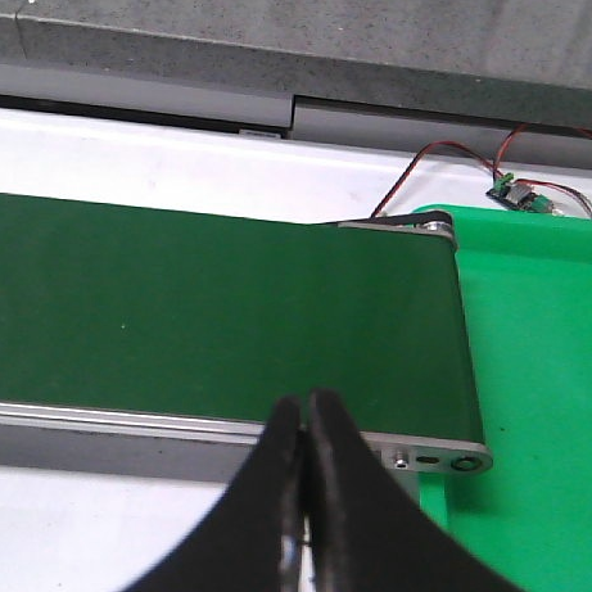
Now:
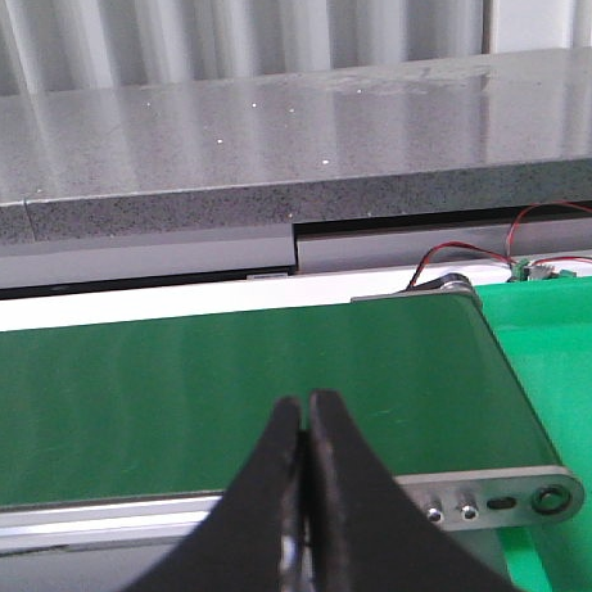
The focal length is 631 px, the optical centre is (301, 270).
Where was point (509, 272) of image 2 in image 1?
[491, 182]
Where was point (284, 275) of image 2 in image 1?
[276, 137]
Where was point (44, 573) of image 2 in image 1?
[51, 444]
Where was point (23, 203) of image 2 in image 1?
[14, 17]
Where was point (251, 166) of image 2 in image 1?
[261, 14]
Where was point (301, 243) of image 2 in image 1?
[299, 109]
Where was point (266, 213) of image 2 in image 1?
[270, 79]
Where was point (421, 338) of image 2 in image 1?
[396, 283]
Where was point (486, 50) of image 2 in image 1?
out of view
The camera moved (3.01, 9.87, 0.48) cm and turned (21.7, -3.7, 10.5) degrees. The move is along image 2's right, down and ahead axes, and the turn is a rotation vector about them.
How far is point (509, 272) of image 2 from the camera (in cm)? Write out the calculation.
In image 1: (491, 182)
Lens distortion: small
Corrected for the turn = (491, 182) rotated by (-21.7, 3.7, -10.5) degrees = (541, 385)
Parallax in y = 385 - 272 = 113 px
Pixels from centre = 385 - 270 = 115 px
Depth = (focal length * move down - pixels from centre * move ahead) / parallax = (631 * 9.87 - 115 * 0.48) / 113 = (6227.97 - 55.2) / 113 = 6172.77 / 113 = 54.6 cm
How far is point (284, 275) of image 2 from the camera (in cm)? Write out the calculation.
In image 1: (276, 137)
Lens distortion: small
Corrected for the turn = (276, 137) rotated by (-21.7, 3.7, -10.5) degrees = (315, 381)
Parallax in y = 381 - 275 = 106 px
Pixels from centre = 381 - 270 = 111 px
Depth = (focal length * move down - pixels from centre * move ahead) / parallax = (631 * 9.87 - 111 * 0.48) / 106 = (6227.97 - 53.28) / 106 = 6174.69 / 106 = 58.3 cm
